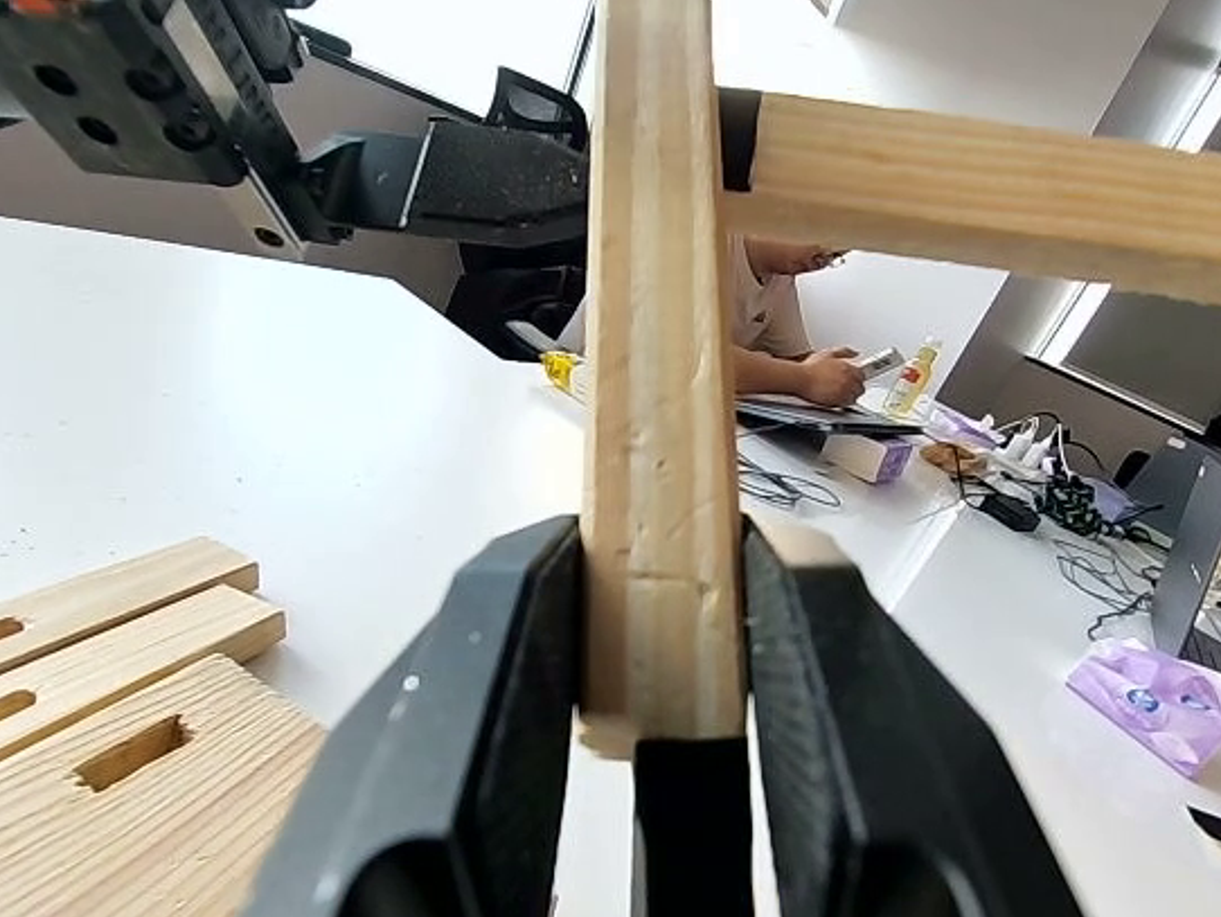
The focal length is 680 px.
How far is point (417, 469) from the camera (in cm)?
52.2
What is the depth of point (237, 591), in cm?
32.9
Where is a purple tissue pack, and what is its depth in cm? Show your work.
Pixel: (1170, 704)
Edges: (1131, 733), (1184, 660)
Size in pixels = sqrt((1184 - 1131)**2 + (733 - 660)**2) = 90 px
Actual size ~ 8.0 cm
Depth = focal length * actual size / size in pixels = 680 * 8.0 / 90 = 60.4 cm
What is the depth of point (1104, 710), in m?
0.622
